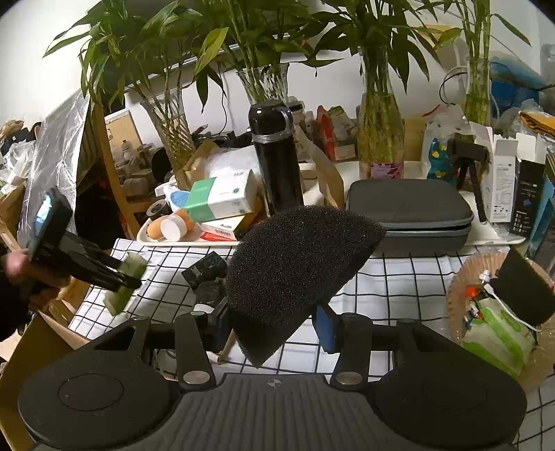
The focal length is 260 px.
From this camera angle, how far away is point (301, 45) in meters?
0.345

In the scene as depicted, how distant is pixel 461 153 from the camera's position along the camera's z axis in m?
0.361

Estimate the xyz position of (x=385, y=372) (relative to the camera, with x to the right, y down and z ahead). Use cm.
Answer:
(13.1, 15.5, 25.9)

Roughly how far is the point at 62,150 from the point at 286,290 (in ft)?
2.869

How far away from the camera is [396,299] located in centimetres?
33.5

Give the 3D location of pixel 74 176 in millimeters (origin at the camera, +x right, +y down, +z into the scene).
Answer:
(-561, -181, 555)

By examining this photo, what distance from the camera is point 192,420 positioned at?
41 millimetres

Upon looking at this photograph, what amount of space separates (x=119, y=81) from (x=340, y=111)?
0.657m

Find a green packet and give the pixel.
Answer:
(499,333)

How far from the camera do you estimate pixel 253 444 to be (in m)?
0.037

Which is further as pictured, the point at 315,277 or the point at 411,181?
the point at 411,181

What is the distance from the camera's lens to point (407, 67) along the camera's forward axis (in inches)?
17.40

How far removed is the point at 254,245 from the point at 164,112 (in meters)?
0.566

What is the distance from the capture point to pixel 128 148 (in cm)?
111.9

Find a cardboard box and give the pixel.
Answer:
(38, 340)

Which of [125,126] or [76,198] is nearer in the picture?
[76,198]

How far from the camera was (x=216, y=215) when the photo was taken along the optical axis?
0.496m

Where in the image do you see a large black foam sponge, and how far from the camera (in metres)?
[295,263], 0.109 metres

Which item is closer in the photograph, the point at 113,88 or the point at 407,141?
the point at 113,88

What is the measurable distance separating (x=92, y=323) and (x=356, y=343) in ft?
1.718

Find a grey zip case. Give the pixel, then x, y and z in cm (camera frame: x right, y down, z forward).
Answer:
(412, 211), at (20.7, -4.4, 34.7)

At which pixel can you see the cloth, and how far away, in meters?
(399,288), 0.347 meters

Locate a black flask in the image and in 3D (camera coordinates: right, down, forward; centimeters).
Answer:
(277, 163), at (0.5, -11.9, 38.7)
